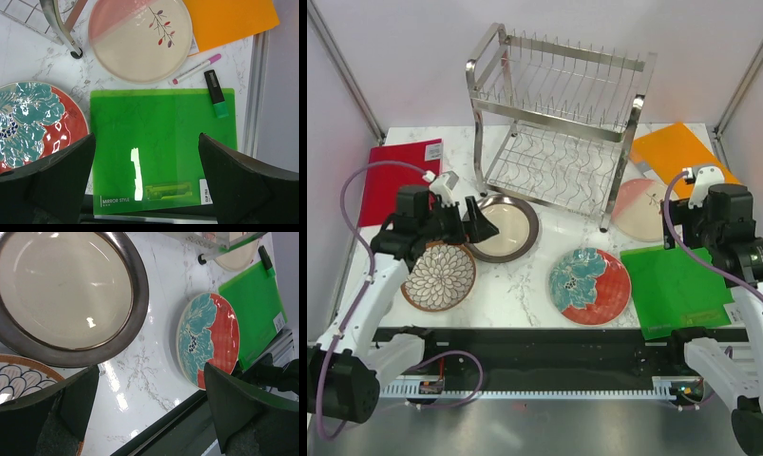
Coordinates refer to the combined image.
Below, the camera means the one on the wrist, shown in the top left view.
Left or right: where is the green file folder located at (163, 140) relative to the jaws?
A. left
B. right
B
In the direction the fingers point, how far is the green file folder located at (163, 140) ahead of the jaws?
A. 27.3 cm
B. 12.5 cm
B
